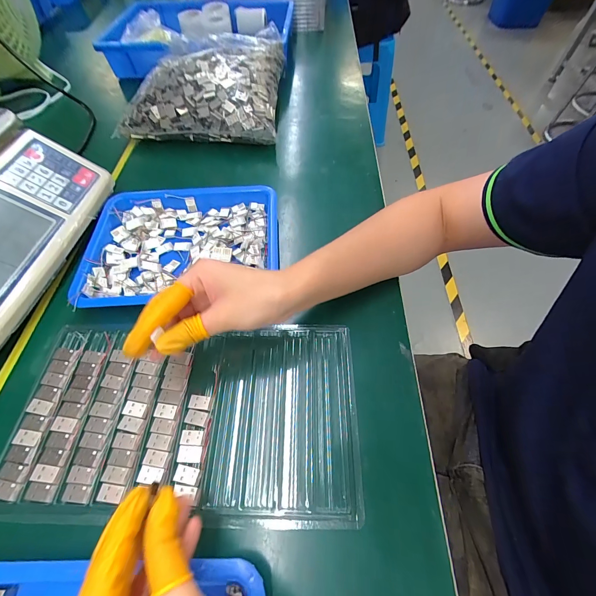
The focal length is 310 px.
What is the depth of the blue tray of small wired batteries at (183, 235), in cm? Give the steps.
Endpoints: (79, 262), (279, 253)
True size ≈ 23.5 cm
Size in pixels = √((279 - 79)² + (262 - 253)²) = 200 px
Distance = focal length × true size / size in pixels = 310 × 23.5 / 200 = 36.4 cm
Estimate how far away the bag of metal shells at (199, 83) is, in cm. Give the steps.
Endpoints: (117, 126), (275, 125)
True size ≈ 26.0 cm
Size in pixels = √((275 - 117)² + (126 - 125)²) = 158 px
Distance = focal length × true size / size in pixels = 310 × 26.0 / 158 = 51.0 cm
